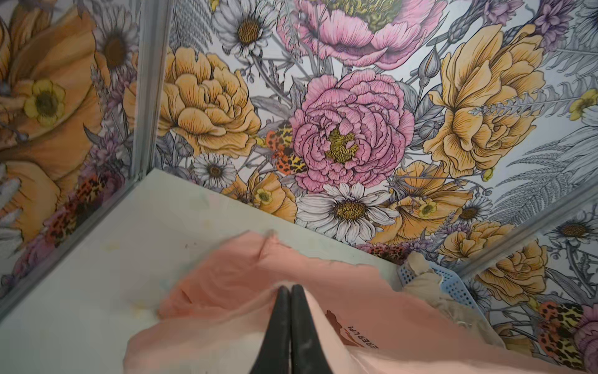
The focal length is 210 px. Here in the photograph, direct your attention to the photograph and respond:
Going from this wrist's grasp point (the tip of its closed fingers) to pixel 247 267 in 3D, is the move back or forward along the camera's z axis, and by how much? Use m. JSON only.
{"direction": "forward", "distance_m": 0.419}

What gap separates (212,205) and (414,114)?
0.596m

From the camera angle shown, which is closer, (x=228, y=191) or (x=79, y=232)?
(x=79, y=232)

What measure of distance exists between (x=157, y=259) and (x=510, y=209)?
1.036 m

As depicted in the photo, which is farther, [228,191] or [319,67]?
[228,191]

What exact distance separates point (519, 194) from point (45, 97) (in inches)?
44.40

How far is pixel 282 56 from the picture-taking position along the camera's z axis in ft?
1.552

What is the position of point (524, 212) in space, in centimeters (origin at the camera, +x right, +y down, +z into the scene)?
(77.3, 10.1, 69.6)

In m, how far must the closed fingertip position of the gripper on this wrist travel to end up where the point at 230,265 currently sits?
0.454

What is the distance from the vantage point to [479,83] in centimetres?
49.5

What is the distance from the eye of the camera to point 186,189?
0.613 m

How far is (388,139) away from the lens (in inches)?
22.52

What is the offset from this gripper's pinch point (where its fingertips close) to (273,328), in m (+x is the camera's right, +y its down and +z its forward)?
(-0.005, -0.005, -0.025)

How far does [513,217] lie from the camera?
27.81 inches

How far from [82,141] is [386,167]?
0.701m

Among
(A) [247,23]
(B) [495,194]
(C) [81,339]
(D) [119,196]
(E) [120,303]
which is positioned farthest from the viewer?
(B) [495,194]

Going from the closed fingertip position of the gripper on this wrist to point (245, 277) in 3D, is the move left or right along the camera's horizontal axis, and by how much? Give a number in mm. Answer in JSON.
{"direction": "left", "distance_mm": 106}

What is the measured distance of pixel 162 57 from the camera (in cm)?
46.7

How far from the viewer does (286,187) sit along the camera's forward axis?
2.174 ft

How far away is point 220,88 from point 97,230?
39.0 cm

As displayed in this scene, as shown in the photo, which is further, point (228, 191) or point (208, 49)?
point (228, 191)

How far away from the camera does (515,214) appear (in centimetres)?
70.2

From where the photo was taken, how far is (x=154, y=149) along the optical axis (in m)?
0.600

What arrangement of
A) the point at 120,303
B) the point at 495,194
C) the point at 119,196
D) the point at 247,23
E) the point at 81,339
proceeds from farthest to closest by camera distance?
the point at 495,194 → the point at 119,196 → the point at 247,23 → the point at 120,303 → the point at 81,339

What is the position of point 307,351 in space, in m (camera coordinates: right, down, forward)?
(0.005, 0.046, 0.061)

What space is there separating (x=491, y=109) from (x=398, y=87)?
0.252 metres

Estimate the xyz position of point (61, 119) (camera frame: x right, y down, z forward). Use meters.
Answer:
(-0.354, -0.087, 0.323)
